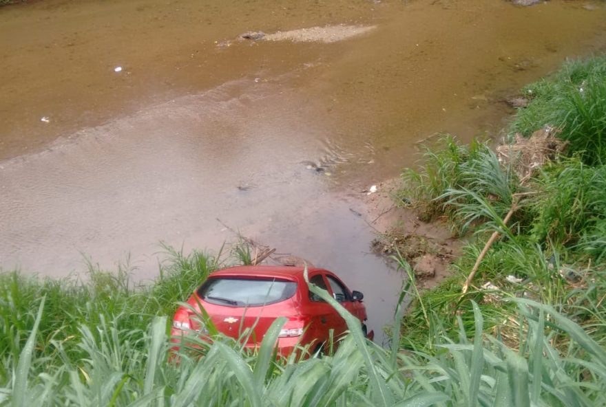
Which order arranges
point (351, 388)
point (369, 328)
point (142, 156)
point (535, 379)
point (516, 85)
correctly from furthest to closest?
point (516, 85), point (142, 156), point (369, 328), point (351, 388), point (535, 379)

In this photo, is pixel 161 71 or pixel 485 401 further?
pixel 161 71

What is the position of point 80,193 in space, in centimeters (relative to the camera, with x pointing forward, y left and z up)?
(900, 341, 15)

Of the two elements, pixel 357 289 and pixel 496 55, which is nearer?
pixel 357 289

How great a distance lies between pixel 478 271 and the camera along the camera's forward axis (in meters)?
6.66

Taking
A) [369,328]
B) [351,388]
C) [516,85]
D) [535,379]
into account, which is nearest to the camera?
[535,379]

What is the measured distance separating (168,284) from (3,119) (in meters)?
6.02

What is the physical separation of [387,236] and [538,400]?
21.0 feet

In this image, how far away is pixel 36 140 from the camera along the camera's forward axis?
33.3 ft

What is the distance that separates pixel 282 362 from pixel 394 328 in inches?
60.8

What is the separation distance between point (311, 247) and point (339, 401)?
610 cm

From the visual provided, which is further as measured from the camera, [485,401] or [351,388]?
[351,388]

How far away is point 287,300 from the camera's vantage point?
5.38 meters

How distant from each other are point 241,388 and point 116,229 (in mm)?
6645

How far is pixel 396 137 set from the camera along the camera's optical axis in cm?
1037

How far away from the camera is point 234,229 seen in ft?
27.6

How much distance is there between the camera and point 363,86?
11859 mm

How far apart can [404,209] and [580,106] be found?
2.74 metres

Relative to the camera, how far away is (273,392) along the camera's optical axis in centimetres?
208

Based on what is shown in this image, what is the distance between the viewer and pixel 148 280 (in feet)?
24.7

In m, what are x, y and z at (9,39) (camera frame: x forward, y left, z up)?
(13.87, 6.93, 3.89)

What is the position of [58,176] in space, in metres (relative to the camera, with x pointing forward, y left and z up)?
(9.39, 3.91, 0.44)

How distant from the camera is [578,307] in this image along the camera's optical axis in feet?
16.4
